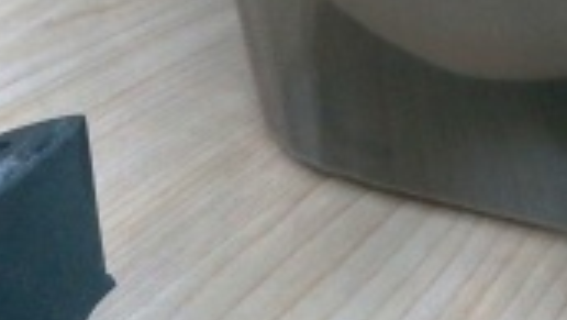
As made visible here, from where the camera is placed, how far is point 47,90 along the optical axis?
20.5 cm

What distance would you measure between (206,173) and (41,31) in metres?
0.074

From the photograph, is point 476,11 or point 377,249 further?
point 377,249

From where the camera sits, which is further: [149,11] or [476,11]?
[149,11]

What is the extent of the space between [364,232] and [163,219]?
0.048 meters

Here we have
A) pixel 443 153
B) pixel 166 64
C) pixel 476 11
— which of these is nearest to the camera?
pixel 476 11

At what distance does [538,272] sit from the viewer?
164mm

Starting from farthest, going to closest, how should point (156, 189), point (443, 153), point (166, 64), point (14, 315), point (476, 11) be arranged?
point (166, 64)
point (156, 189)
point (443, 153)
point (476, 11)
point (14, 315)

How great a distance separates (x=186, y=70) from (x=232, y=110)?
0.81 inches

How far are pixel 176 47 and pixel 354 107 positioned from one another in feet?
0.240

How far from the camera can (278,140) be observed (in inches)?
7.32

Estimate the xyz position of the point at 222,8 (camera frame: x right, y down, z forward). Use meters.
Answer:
(-0.018, -0.047, 0.224)

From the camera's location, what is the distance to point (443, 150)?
16.1 cm

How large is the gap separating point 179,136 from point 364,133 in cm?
5.3

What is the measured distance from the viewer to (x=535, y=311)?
0.518 feet

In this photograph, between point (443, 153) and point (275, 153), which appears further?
point (275, 153)

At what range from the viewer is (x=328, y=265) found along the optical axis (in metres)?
0.168

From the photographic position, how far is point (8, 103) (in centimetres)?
20.3

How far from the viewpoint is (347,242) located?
172 millimetres

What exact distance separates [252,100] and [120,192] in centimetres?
4.3

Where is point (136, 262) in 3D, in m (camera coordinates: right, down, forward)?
(-0.033, 0.023, 0.172)

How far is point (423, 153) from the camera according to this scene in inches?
6.46

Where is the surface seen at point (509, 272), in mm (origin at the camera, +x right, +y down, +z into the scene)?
(53, 26, 165)
